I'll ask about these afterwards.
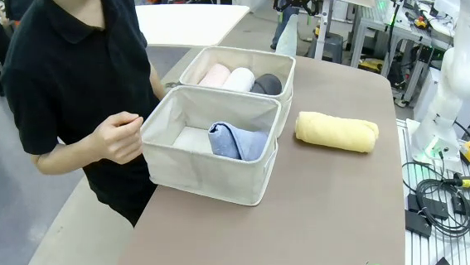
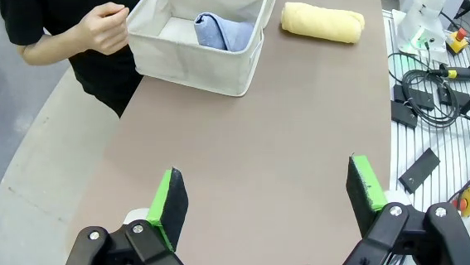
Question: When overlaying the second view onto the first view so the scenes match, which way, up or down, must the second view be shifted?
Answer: down

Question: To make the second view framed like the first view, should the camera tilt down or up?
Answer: up

